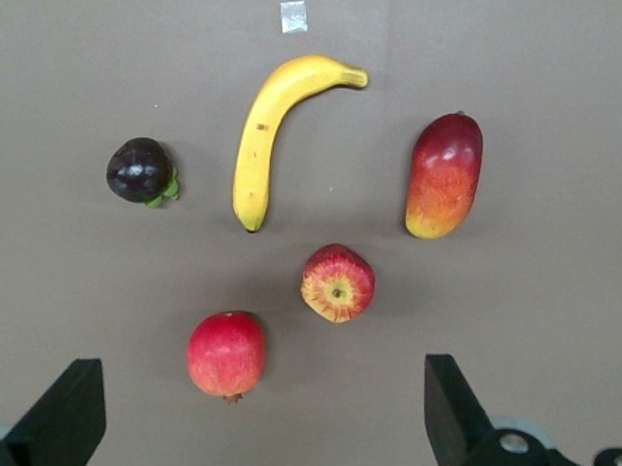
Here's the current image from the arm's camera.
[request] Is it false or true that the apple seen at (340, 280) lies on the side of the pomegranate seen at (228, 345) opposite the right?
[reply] false
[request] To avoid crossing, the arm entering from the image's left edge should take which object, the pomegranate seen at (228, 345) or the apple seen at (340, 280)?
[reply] the pomegranate
